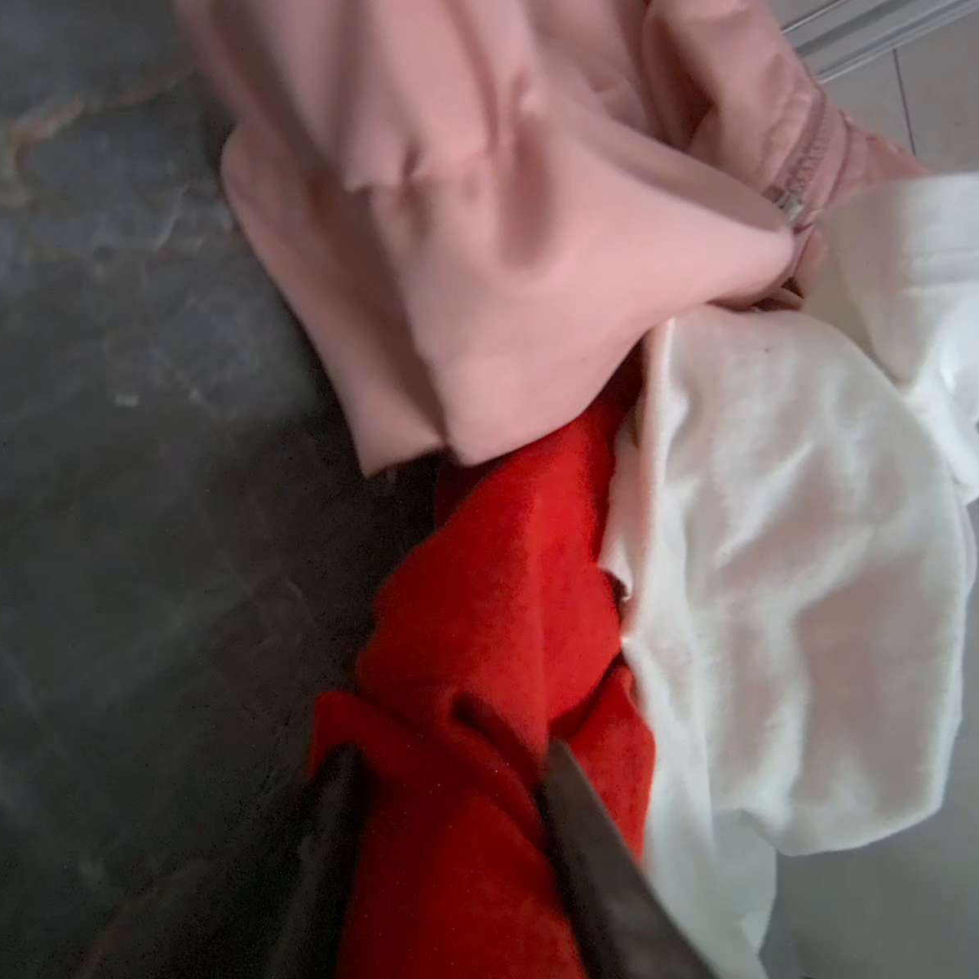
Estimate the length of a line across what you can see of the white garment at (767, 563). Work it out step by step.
Actual size ≈ 7.5 cm
Edges: (604, 541), (968, 591)
Apparent size = sqrt((968 - 604)^2 + (591 - 541)^2) = 367 px
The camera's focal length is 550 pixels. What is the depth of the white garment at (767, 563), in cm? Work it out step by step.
Distance = focal length * actual size / apparent size = 550 * 7.5 / 367 = 11.2 cm
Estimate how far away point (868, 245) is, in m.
0.12
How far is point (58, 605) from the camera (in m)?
0.07
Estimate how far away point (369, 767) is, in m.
0.07
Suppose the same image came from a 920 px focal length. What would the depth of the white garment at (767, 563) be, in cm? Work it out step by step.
Distance = focal length * actual size / apparent size = 920 * 7.5 / 367 = 18.8 cm
